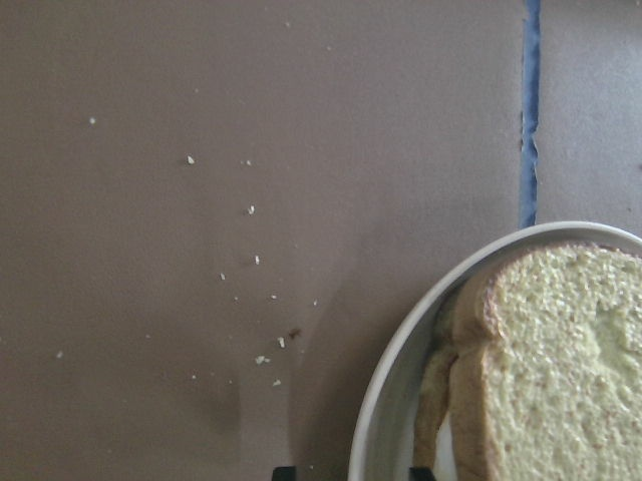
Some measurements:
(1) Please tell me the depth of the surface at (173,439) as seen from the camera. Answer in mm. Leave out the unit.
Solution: 167
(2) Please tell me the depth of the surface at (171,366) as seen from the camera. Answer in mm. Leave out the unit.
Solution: 167
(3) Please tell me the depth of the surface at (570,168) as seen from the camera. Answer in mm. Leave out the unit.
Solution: 226
